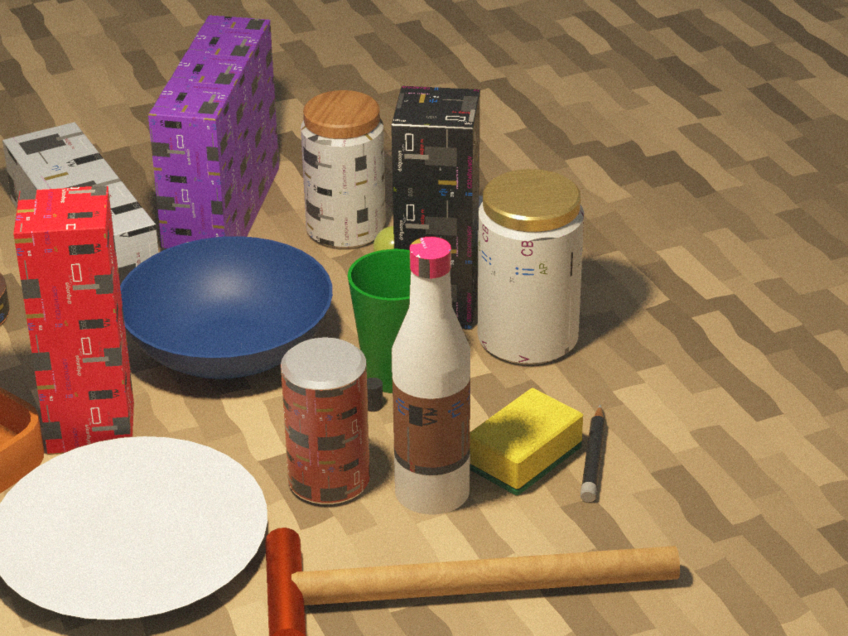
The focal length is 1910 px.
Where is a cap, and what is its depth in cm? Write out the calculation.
Location: (374, 394)
Edges: (374, 377), (375, 410)
Span in pixels = √((375 − 374)² + (410 − 377)²) = 33 px
Real span ≈ 2.8 cm
Distance from the camera = focal length × real span / span in pixels = 1910 × 2.8 / 33 = 162.1 cm
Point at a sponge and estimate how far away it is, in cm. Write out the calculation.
Location: (525, 440)
Edges: (479, 475), (569, 407)
Span in pixels = √((569 − 479)² + (475 − 407)²) = 113 px
Real span ≈ 9.3 cm
Distance from the camera = focal length × real span / span in pixels = 1910 × 9.3 / 113 = 157.2 cm
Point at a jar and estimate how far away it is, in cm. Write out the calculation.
Location: (343, 169)
Edges: (340, 90), (347, 247)
Span in pixels = √((347 − 340)² + (247 − 90)²) = 157 px
Real span ≈ 14.9 cm
Distance from the camera = focal length × real span / span in pixels = 1910 × 14.9 / 157 = 181.3 cm
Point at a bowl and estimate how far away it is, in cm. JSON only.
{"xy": [225, 305], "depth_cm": 174.1}
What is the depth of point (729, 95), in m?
2.077
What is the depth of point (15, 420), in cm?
158.8
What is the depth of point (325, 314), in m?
1.645
